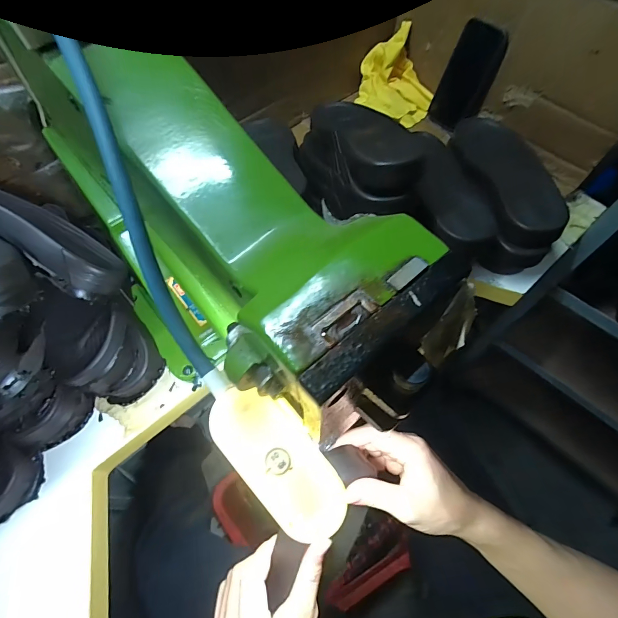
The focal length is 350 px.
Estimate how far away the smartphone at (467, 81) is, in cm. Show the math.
Edges: (491, 24), (445, 130)
Real size across the view ≈ 21.4 cm
Size in the image = √((491 − 445)² + (130 − 24)²) = 116 px
Distance from the camera = focal length × real size / size in the image = 350 × 21.4 / 116 = 64.6 cm
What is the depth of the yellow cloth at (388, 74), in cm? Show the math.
Edges: (405, 21), (406, 128)
Real size across the view ≈ 21.5 cm
Size in the image = √((406 − 405)² + (128 − 21)²) = 107 px
Distance from the camera = focal length × real size / size in the image = 350 × 21.5 / 107 = 70.3 cm
